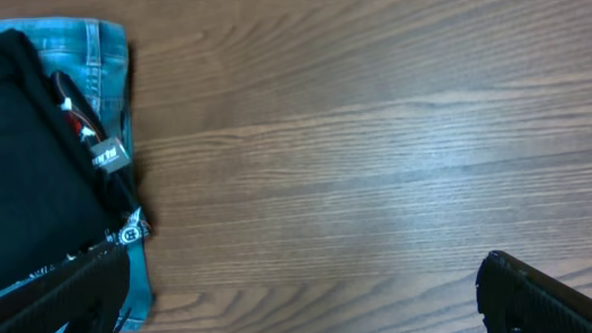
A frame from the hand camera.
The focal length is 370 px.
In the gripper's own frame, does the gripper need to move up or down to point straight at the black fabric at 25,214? Down
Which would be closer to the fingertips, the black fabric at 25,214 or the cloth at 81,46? The black fabric
